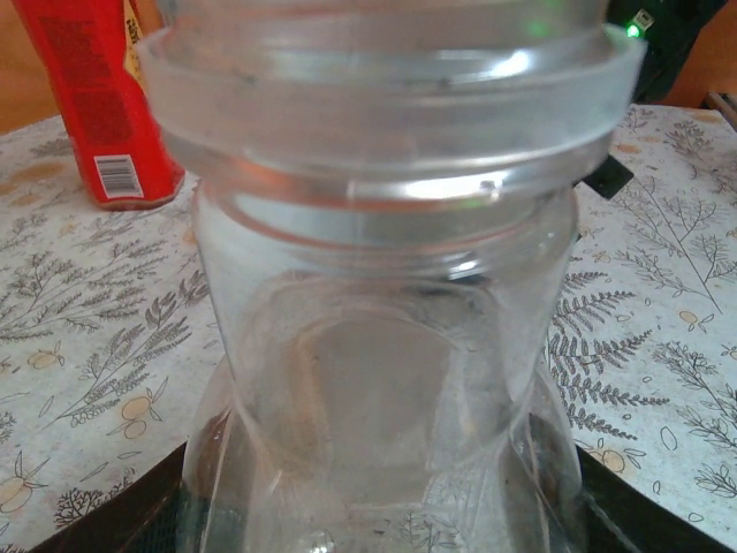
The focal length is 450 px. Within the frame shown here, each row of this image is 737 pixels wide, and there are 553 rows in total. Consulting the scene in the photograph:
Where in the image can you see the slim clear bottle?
(380, 347)

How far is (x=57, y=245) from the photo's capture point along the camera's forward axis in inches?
11.37

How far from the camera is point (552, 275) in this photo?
0.257 m

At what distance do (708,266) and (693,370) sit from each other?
94 millimetres

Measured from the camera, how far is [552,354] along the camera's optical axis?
8.20 inches

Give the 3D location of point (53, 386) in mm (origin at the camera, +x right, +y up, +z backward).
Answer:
(-140, -49, -197)

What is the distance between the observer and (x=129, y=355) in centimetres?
21.1

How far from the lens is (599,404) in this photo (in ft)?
0.608

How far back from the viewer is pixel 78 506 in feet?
0.507

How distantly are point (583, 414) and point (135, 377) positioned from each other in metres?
0.194

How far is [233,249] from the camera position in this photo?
27.2 cm

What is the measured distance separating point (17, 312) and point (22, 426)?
84 mm

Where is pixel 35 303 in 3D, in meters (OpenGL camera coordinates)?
(-0.182, -0.015, -0.243)

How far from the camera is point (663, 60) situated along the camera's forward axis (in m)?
0.171

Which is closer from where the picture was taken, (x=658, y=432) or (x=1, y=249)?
(x=658, y=432)

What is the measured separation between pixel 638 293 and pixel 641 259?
35 mm

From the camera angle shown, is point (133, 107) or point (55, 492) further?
point (133, 107)

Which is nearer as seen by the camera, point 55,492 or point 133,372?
point 55,492
